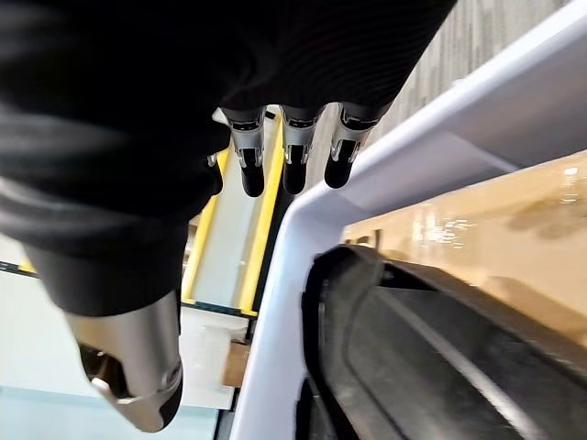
Operator: Please compare point column 415, row 291 and point column 180, row 269 and say which is nearer to the camera. Reply in plain English.
Robot: Between point column 415, row 291 and point column 180, row 269, the one that comes first in depth is point column 180, row 269.
Operator: Point column 16, row 203 or point column 414, row 339, farther from camera? Reply in plain English.
Robot: From the camera's viewpoint, the farther of point column 16, row 203 and point column 414, row 339 is point column 414, row 339.
Operator: Does the camera see point column 525, row 276 from a shorter distance than point column 409, row 387? Reply YES or NO.
Robot: YES
Operator: At what distance from the camera does point column 575, row 311 appear, in centimeters? Reply in plain English.
Robot: The camera sees point column 575, row 311 at a depth of 12.5 centimeters.
Operator: Estimate the true distance between point column 16, row 203 and point column 414, row 339. (Unit: centimeters) Reply in plain English.
Robot: Straight-line distance, point column 16, row 203 to point column 414, row 339: 19.8 centimeters.
Operator: How far would I have to move to get from point column 409, row 387 to point column 415, row 291 in a straight line, in centimeters? Reply in plain English.
Robot: The straight-line distance between point column 409, row 387 and point column 415, row 291 is 5.8 centimeters.
